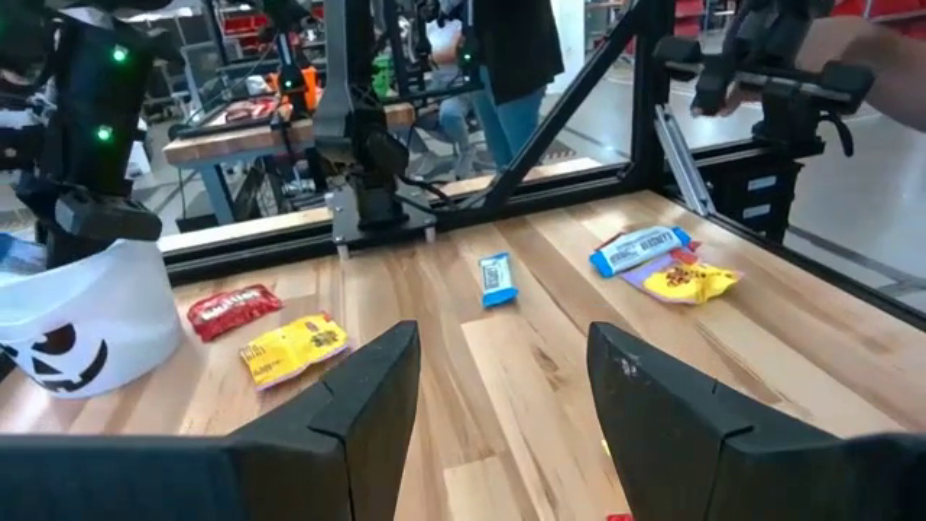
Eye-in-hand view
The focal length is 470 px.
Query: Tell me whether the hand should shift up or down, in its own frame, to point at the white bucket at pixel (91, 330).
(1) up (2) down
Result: (2)
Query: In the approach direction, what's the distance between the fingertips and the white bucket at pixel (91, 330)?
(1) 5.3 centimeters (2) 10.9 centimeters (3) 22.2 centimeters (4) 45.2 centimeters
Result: (3)
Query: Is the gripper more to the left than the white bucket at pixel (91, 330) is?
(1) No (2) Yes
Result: (1)
